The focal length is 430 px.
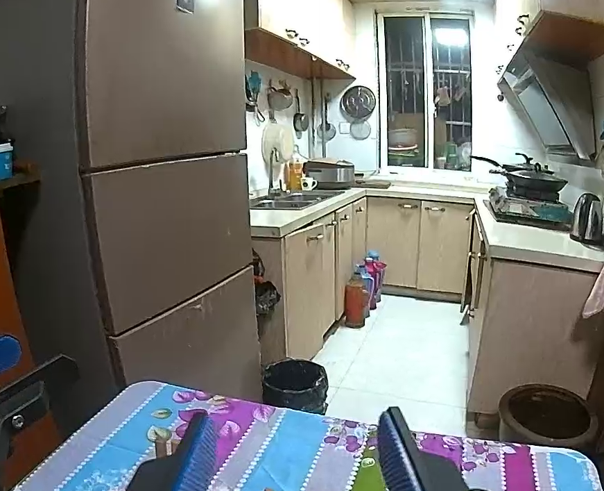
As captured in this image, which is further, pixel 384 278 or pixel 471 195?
pixel 384 278

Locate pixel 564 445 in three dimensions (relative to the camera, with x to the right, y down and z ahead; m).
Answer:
(0.819, 0.573, 1.019)

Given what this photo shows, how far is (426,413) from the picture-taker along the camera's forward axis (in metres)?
1.718

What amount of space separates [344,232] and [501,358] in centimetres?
126.1

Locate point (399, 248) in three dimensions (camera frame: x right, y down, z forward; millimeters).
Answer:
(692, 14, 3004)

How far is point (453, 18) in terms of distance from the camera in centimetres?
294.4

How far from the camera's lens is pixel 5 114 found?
86.6 cm

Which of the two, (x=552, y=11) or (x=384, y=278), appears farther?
(x=384, y=278)

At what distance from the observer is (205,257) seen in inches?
42.59

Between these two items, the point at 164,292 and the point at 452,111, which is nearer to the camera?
the point at 164,292

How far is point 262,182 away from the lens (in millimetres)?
2657

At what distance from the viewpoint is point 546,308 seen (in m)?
1.355

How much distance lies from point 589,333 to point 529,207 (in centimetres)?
69.6

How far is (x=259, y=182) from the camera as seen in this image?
2616mm

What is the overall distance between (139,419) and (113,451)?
0.261ft

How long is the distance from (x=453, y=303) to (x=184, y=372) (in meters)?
2.363

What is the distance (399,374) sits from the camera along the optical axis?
6.718 feet

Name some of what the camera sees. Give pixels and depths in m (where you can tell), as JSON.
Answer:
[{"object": "flowered striped cloth", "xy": [288, 452], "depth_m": 0.524}, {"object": "tall brown fridge", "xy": [157, 139], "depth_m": 0.890}, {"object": "black bin", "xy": [295, 386]}, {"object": "brown pot", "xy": [545, 417], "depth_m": 1.310}]
